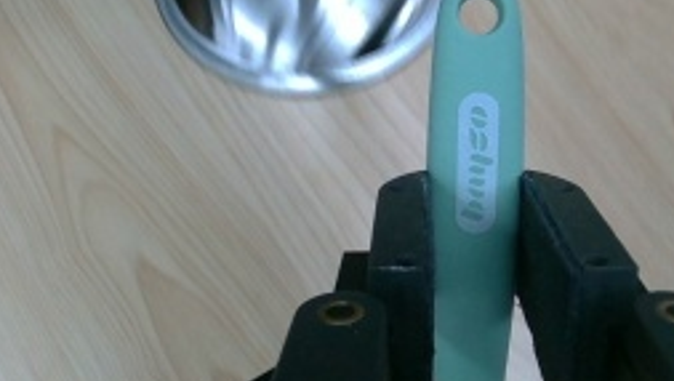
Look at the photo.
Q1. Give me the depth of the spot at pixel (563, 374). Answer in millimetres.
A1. It's 73mm away.

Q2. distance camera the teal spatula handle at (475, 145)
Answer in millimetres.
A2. Somewhere near 92mm.

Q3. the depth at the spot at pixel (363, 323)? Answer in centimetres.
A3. It's about 6.8cm away.

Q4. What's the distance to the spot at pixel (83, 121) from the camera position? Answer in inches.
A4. Its depth is about 10.7in.

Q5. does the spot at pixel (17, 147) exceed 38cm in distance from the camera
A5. nope

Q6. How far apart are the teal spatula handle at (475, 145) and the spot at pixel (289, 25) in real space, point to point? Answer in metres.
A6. approx 0.197m

